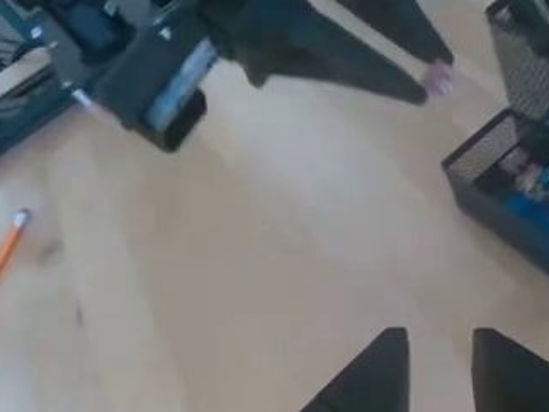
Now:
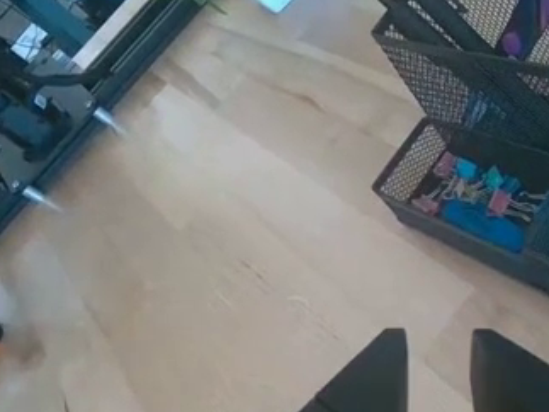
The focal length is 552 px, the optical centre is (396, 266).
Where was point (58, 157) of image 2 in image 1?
[115, 67]
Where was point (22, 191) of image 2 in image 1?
[72, 92]
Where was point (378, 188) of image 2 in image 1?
[446, 166]
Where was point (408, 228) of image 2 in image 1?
[463, 213]
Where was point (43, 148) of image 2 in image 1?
[102, 55]
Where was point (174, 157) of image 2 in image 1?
[233, 93]
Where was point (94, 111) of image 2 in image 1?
[160, 30]
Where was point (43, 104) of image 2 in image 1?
[111, 11]
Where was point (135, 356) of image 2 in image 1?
[159, 278]
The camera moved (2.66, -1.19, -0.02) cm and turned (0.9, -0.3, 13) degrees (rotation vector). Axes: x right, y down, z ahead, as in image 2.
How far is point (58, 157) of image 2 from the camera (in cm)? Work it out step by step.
Match in image 1: (115, 67)
Lens distortion: small
With the camera's turn undone = (115, 67) rotated by (-0.9, 0.3, -13) degrees = (84, 145)
Parallax in x = 84 - 58 = 26 px
Pixels from centre = 84 - 396 = -312 px
Depth = (focal length * move right - pixels from centre * move ahead) / parallax = (552 * 2.66 - (-312) * (-0.02)) / 26 = (1468.32 - 6.24) / 26 = 1462.08 / 26 = 56.2 cm
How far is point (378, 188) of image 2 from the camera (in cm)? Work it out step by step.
Match in image 1: (446, 166)
Lens distortion: small
With the camera's turn undone = (446, 166) rotated by (-0.9, 0.3, -13) degrees = (426, 166)
Parallax in x = 426 - 378 = 48 px
Pixels from centre = 426 - 396 = 30 px
Depth = (focal length * move right - pixels from centre * move ahead) / parallax = (552 * 2.66 - 30 * (-0.02)) / 48 = (1468.32 - (-0.6)) / 48 = 1468.92 / 48 = 30.6 cm
